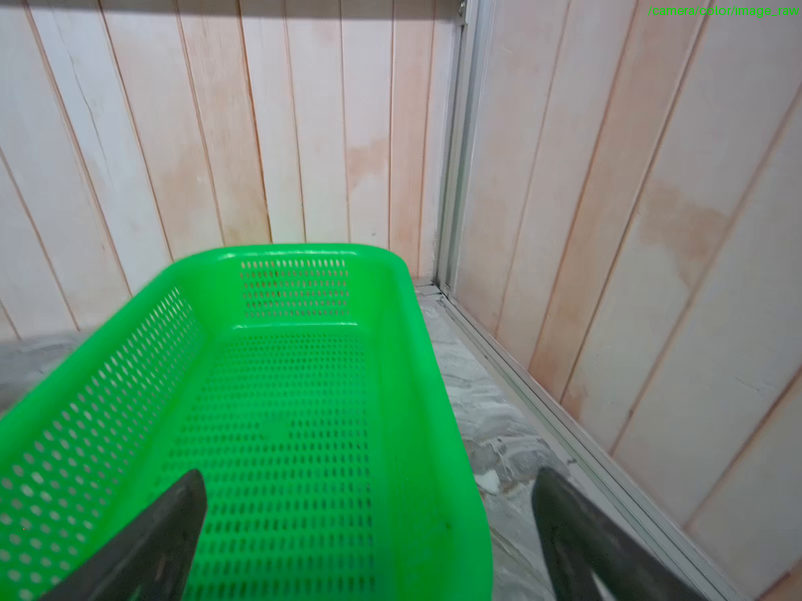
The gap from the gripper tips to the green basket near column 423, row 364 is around 14cm.
